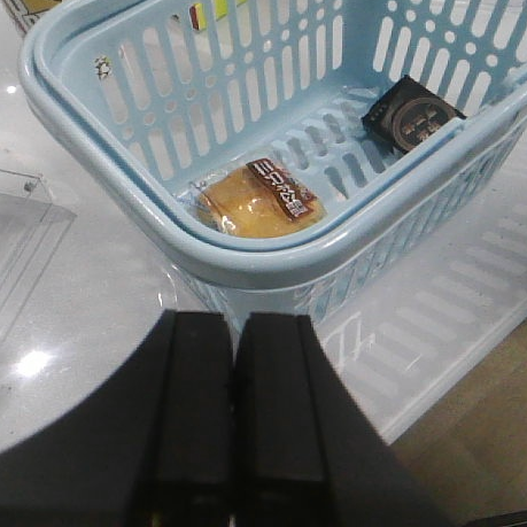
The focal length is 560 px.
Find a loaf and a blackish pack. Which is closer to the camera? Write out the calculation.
Loaf: at (260, 200), depth ≈ 40.2 cm
Blackish pack: at (412, 115), depth ≈ 46.2 cm
Compare the depths: 40.2 < 46.2
Closer: loaf
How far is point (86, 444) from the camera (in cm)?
7.1
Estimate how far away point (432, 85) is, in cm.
50.2
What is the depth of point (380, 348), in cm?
39.3
